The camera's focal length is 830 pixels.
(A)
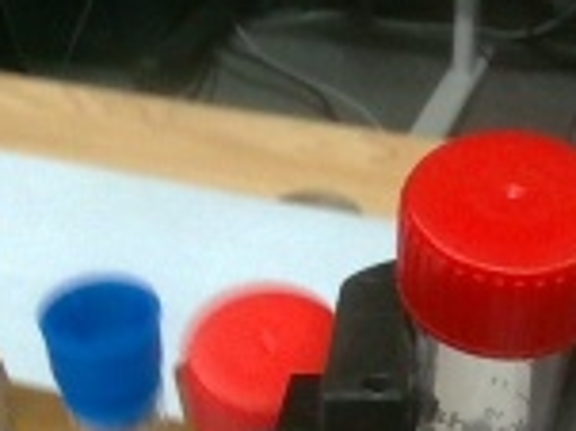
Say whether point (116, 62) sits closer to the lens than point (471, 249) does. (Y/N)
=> N.
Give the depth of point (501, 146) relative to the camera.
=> 8.1 centimetres.
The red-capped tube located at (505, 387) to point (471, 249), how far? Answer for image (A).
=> 1.6 centimetres.
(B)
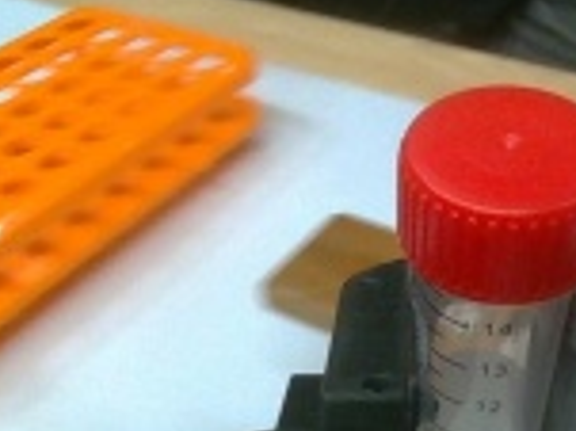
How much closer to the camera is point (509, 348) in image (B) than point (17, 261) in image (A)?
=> 26.2 centimetres.
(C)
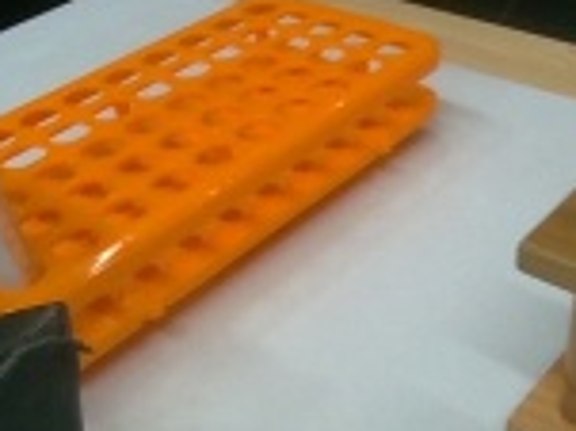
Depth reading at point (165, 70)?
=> 40.4 centimetres.
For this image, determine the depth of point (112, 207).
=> 31.8 centimetres.
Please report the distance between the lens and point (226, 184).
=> 32.1 centimetres.
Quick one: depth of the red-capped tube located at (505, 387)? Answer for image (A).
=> 7.7 centimetres.
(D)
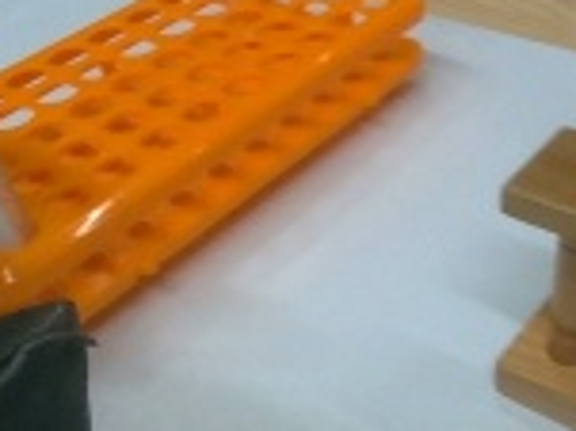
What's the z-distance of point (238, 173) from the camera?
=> 35.3 centimetres.
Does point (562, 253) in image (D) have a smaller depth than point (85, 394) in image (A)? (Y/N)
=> N.
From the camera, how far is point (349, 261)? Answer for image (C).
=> 34.5 centimetres.
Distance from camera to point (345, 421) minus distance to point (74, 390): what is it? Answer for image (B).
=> -23.9 centimetres.
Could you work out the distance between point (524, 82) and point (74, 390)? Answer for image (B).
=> 30.9 centimetres.
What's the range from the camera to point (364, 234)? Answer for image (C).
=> 35.8 centimetres.
